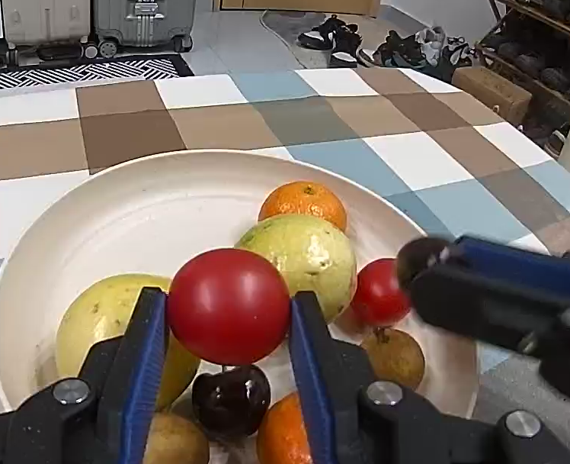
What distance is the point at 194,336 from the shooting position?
111 mm

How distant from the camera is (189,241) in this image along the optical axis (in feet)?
0.881

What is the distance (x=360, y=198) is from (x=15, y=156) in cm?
25.8

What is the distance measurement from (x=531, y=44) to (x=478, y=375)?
2.004 meters

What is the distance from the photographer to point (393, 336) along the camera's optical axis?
215 mm

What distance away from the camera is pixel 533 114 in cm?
169.4

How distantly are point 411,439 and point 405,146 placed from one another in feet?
1.254

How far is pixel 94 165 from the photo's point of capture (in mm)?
324

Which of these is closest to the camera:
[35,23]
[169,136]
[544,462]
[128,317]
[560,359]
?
[544,462]

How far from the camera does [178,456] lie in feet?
0.514

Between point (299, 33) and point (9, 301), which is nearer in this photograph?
point (9, 301)

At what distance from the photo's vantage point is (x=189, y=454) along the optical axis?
0.159 m

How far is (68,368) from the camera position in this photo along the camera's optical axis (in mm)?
161

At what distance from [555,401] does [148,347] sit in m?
0.254

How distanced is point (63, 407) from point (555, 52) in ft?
6.913

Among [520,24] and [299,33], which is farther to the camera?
[299,33]

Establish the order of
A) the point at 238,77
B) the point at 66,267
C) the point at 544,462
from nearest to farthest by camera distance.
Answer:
1. the point at 544,462
2. the point at 66,267
3. the point at 238,77

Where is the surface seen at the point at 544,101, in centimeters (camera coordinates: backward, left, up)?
(-162.1, -105.5, 48.5)

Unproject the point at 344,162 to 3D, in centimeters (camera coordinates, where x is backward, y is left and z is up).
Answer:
(-38.4, -5.0, 5.7)

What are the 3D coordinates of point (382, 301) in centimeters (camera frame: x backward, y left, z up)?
(-23.7, -5.0, -3.6)

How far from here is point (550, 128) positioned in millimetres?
1626

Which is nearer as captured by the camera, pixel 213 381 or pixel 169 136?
pixel 213 381

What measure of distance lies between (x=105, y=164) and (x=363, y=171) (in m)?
0.204
